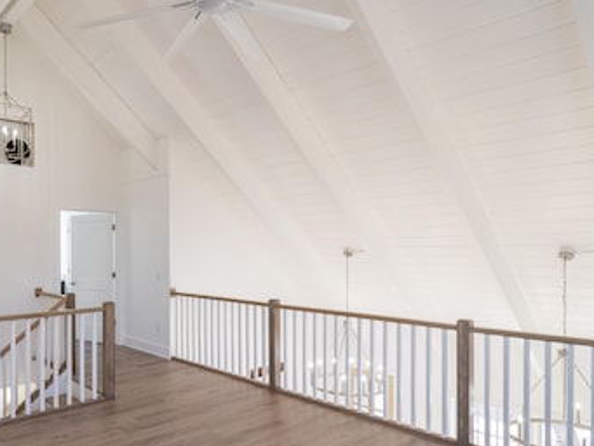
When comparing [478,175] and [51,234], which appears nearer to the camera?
[478,175]

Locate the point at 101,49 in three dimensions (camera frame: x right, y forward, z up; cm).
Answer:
(-233, 567, 205)

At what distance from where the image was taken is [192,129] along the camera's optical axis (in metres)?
5.67

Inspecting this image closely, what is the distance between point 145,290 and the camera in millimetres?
6497

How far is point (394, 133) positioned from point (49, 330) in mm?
4789

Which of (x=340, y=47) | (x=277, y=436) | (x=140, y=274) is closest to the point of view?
(x=277, y=436)

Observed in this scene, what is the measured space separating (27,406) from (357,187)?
4.06 meters

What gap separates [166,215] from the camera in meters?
6.25

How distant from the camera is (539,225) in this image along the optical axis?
5.14 metres

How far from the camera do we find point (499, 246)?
5468 mm

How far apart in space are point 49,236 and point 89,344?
172 cm

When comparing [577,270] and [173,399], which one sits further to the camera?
[577,270]

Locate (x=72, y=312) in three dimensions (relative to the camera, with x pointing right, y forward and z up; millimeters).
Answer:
(-2053, 4131, -818)

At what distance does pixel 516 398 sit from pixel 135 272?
591cm

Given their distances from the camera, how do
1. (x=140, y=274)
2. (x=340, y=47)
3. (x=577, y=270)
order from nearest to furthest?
(x=340, y=47), (x=577, y=270), (x=140, y=274)

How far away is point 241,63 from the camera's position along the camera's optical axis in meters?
4.73

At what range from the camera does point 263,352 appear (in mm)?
6698

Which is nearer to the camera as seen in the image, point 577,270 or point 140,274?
point 577,270

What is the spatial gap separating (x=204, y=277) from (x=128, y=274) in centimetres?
123

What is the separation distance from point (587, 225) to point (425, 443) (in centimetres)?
257

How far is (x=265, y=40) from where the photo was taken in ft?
14.9

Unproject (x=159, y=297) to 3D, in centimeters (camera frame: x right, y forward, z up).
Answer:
(-185, 626, -99)

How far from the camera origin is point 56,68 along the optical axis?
613 centimetres
